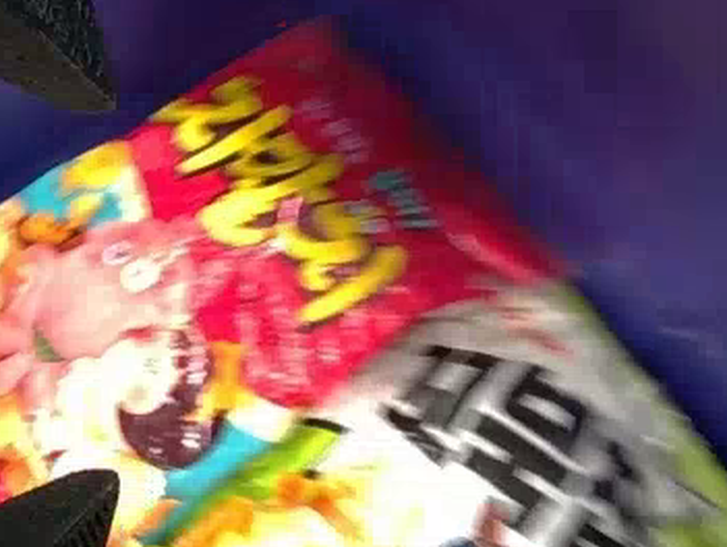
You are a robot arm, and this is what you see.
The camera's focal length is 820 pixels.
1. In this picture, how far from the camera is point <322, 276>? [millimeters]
298mm
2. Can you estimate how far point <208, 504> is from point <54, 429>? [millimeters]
59mm
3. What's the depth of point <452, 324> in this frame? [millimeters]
313mm
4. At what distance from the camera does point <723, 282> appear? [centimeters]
27.0cm
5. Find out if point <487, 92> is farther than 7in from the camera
yes
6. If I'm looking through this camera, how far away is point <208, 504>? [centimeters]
29.2cm
